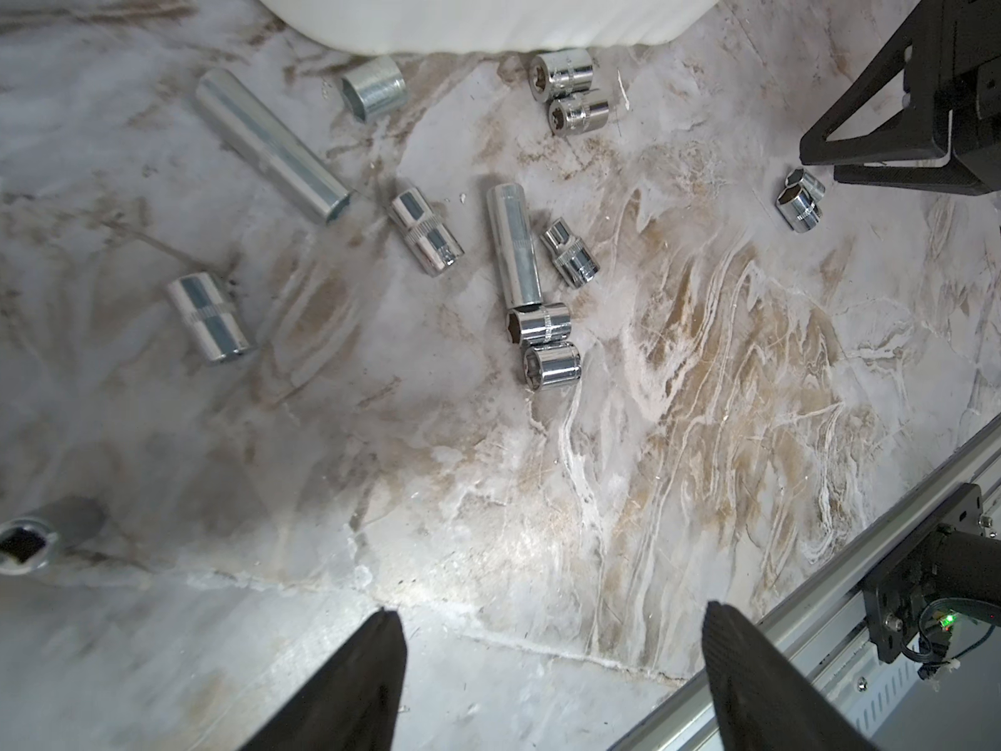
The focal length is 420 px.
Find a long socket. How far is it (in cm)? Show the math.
Position in the image: (230, 107)
Opposite edges: (252, 165), (287, 128)
Size in the image = √((287 − 252)² + (165 − 128)²) = 51 px
Actual size ≈ 1.6 cm
Distance = focal length × actual size ÷ size in the image = 420 × 1.6 ÷ 51 = 13.2 cm
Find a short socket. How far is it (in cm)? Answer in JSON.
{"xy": [572, 259], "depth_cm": 19.1}
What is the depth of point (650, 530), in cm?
22.8
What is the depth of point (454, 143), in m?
0.178
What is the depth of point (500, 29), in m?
0.162
